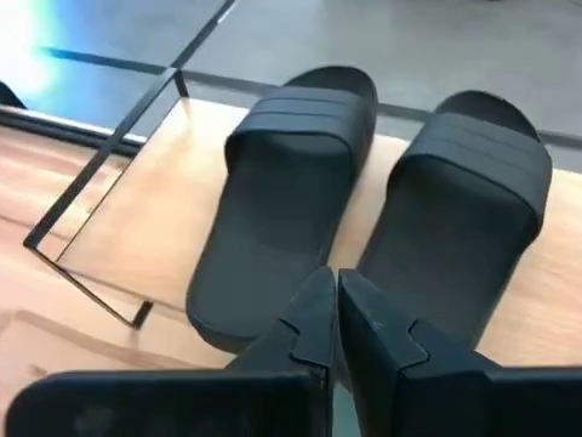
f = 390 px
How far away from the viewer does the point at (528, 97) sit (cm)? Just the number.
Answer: 154.8
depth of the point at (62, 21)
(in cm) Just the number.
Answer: 228.9
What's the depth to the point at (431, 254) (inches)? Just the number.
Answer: 10.0
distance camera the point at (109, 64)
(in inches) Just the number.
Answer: 78.5
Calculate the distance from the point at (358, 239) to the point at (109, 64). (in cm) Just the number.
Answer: 210.9
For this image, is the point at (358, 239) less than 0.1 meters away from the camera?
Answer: Nope
